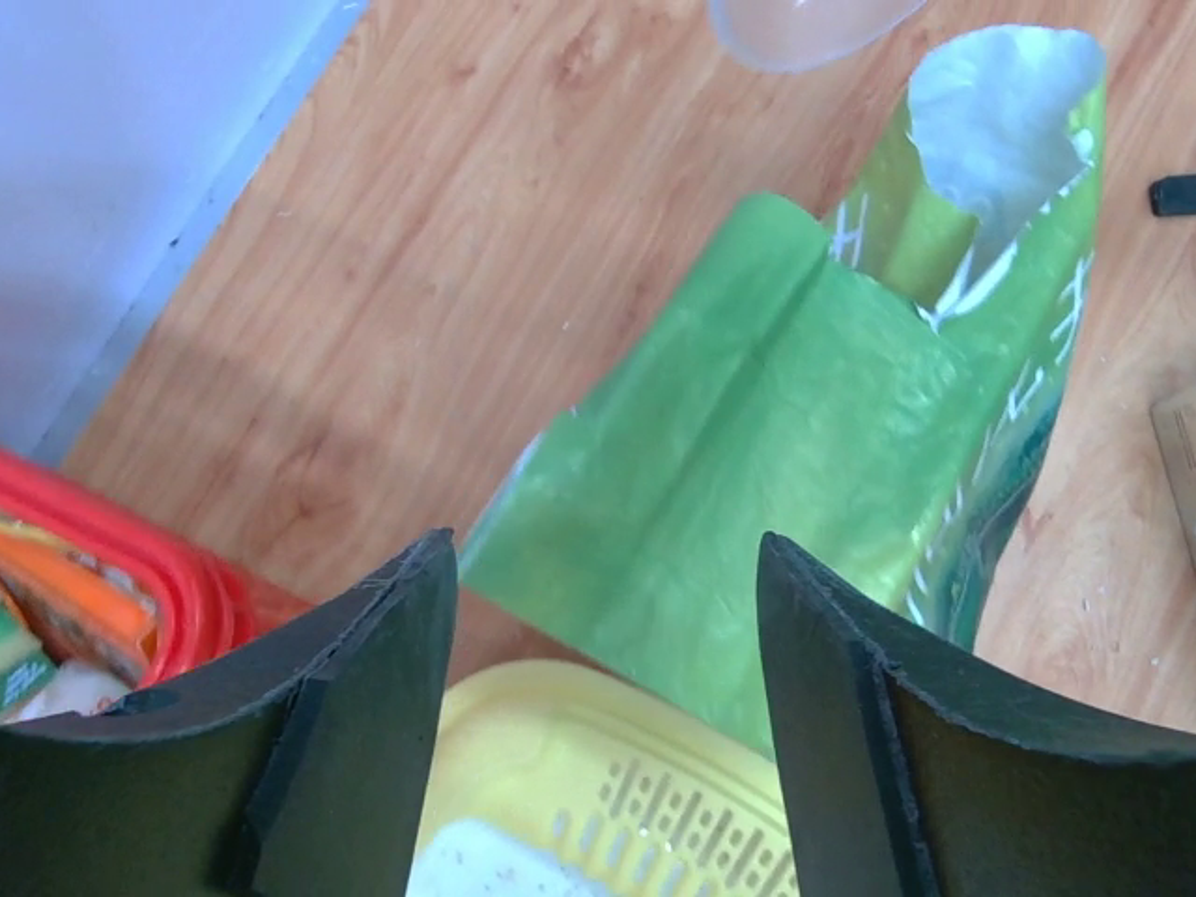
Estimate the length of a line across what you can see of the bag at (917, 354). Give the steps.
Physical size ≈ 18.1 cm
Edges: (633, 679), (1103, 142)
Size in pixels = √((1103 − 633)² + (679 − 142)²) = 714 px
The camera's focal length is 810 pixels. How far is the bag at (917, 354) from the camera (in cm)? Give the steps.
Depth = focal length × physical size / size in pixels = 810 × 18.1 / 714 = 20.5 cm
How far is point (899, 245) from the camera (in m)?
0.211
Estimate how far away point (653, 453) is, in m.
0.191
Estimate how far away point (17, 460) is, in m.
0.215
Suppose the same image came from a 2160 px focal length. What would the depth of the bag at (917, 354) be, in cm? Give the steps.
Depth = focal length × physical size / size in pixels = 2160 × 18.1 / 714 = 54.8 cm
